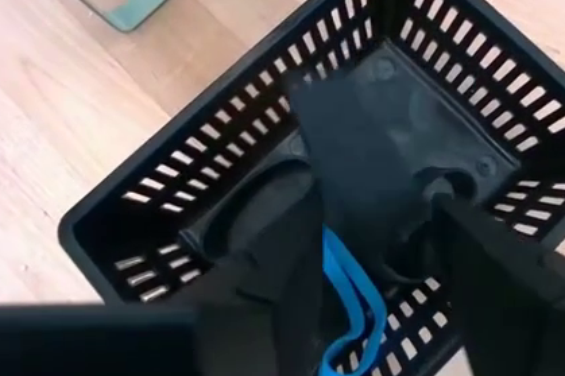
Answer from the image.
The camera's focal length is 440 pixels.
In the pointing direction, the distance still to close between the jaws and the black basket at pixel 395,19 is 9.7 centimeters.
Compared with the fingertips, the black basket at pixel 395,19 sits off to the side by 1.2 centimeters to the right.
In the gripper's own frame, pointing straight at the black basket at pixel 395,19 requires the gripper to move up.
